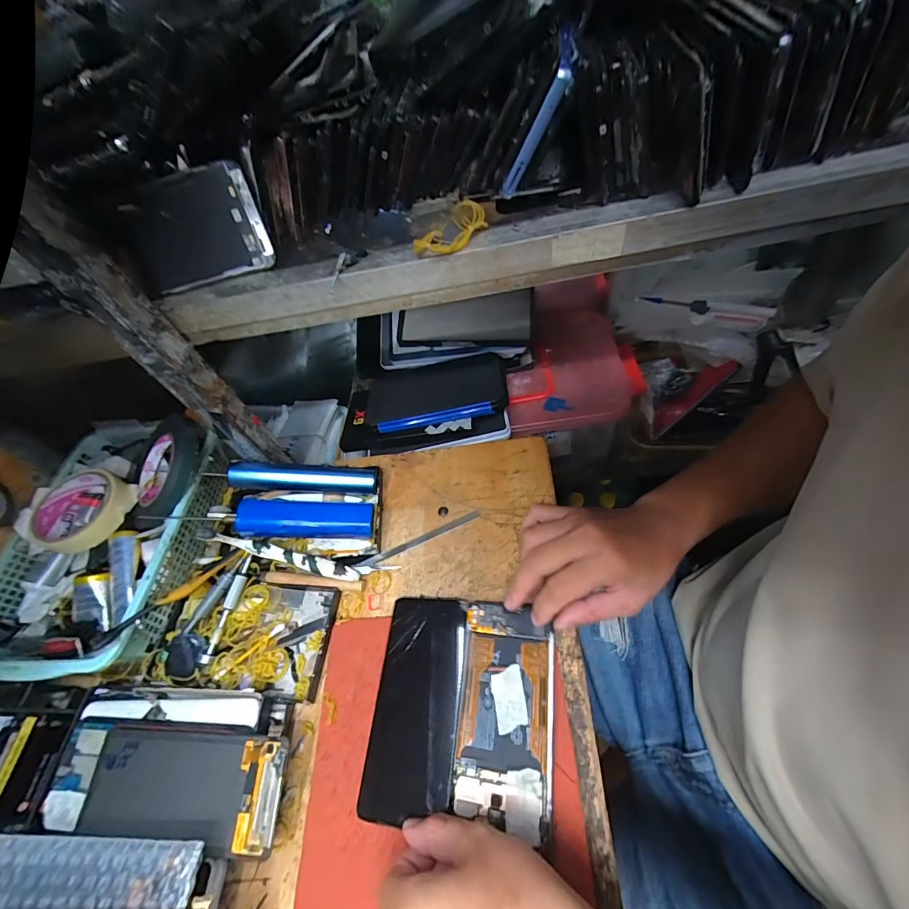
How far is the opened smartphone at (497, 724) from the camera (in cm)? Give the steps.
Opposite edges: (502, 606), (498, 829)
Real size parallel to the image plane ≈ 17.1 cm
Apparent size = √((502 - 498)² + (829 - 606)²) = 223 px
Focal length ≈ 410 px
Distance = focal length · real size / apparent size = 410 · 17.1 / 223 = 31.4 cm
